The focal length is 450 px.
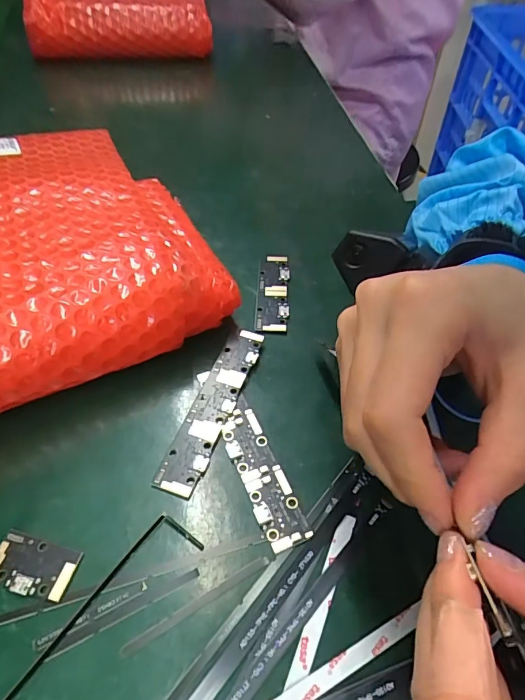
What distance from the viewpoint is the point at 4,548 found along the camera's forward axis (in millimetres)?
201

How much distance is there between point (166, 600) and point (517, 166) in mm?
283

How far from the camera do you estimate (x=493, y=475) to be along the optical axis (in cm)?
13.7

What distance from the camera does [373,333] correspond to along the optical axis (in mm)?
150

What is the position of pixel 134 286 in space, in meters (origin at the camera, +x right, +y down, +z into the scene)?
(-0.069, -0.034, 0.245)

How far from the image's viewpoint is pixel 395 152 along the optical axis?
0.769m

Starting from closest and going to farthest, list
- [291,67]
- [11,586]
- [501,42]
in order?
[11,586] < [501,42] < [291,67]

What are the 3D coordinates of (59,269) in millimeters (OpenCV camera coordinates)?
(-109, -43, 243)

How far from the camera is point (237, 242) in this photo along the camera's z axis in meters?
0.360

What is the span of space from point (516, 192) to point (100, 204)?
24.1cm

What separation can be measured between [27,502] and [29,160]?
0.235 metres

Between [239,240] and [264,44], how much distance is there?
36.9cm

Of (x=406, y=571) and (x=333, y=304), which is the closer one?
(x=406, y=571)

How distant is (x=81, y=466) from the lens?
0.231 meters

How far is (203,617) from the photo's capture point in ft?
0.622

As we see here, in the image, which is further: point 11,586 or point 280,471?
point 280,471

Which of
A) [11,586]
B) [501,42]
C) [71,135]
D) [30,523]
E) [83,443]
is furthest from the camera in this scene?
[501,42]

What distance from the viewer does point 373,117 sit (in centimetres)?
69.8

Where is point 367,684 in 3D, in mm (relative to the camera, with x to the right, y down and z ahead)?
(41, 131, 177)

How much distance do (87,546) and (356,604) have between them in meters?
0.122

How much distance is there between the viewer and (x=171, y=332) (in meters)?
0.256

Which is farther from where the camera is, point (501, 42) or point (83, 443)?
point (501, 42)

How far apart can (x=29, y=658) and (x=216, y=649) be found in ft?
0.241
